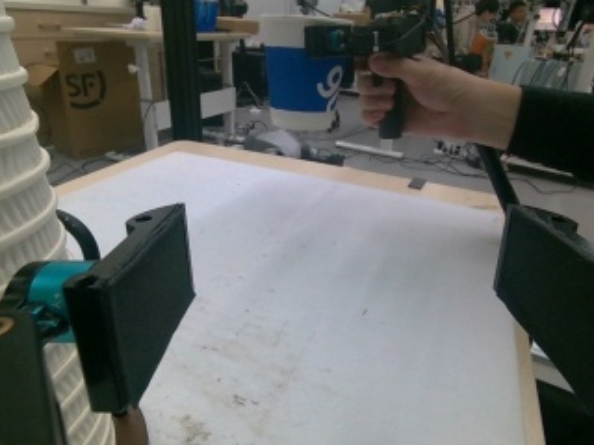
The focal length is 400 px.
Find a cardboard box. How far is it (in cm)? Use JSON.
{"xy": [86, 89], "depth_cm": 236.6}
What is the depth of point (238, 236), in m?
0.424
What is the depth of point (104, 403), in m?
0.071
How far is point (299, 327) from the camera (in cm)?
30.5
